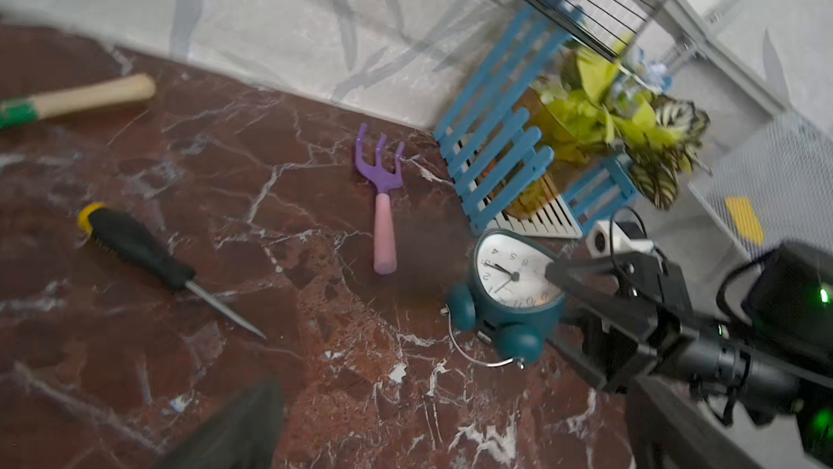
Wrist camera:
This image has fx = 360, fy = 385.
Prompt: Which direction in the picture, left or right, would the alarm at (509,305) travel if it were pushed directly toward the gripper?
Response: left

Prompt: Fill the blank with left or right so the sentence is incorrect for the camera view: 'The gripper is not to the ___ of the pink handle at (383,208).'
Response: right

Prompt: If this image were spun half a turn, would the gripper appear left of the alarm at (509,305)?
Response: no

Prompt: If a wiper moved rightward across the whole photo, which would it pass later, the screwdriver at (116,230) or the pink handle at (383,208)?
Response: the pink handle

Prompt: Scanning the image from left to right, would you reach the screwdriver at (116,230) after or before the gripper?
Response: before

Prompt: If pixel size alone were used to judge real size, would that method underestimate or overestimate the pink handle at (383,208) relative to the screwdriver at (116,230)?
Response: underestimate

